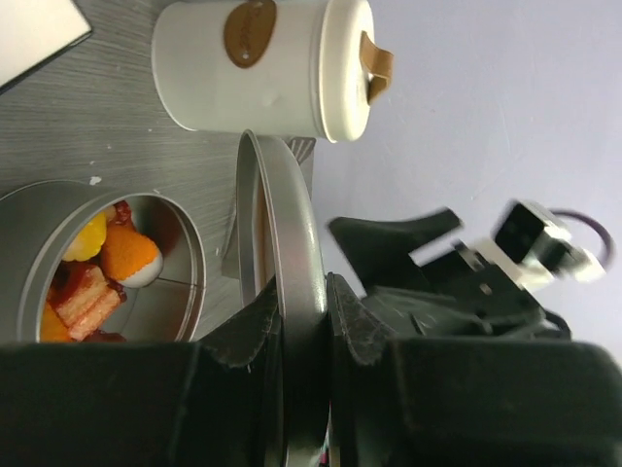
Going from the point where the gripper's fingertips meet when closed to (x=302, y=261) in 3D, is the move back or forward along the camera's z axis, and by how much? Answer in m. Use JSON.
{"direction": "back", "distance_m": 0.047}

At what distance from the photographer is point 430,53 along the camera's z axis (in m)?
0.67

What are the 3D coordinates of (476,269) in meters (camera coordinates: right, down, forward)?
(0.130, 0.027, 0.297)

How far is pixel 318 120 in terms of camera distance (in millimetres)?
282

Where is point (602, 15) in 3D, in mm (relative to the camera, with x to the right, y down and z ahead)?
(456, -345, 593)

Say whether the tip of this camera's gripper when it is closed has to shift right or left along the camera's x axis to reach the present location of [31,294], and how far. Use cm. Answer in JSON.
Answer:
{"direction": "left", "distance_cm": 12.1}

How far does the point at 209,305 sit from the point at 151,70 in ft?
0.81

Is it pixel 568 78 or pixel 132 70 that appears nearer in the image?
pixel 132 70

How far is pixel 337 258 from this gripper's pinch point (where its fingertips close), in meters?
0.69

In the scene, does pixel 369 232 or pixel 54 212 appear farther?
pixel 369 232

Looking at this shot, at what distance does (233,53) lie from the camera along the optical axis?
0.28 meters

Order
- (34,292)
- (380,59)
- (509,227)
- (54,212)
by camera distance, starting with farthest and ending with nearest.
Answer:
(509,227) > (380,59) > (54,212) > (34,292)

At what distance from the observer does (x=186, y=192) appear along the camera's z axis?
36.0 centimetres

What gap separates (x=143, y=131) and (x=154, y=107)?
0.077 feet

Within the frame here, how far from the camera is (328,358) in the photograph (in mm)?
97

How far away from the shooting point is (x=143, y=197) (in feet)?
0.77

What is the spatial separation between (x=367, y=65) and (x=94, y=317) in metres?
0.25

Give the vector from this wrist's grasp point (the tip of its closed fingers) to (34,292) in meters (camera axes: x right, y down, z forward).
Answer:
(-0.119, 0.008, 0.016)

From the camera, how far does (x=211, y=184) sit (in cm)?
40.1

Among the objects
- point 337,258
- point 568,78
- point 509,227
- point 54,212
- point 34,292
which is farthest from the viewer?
point 337,258

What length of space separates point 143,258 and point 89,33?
5.28 inches

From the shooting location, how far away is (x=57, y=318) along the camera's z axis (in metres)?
0.20

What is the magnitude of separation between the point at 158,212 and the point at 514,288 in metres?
0.26

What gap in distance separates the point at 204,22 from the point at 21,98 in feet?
0.45

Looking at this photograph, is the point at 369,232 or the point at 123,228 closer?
the point at 123,228

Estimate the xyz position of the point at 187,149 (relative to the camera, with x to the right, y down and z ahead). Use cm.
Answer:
(-11.5, -8.0, 35.4)

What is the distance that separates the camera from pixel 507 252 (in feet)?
1.01
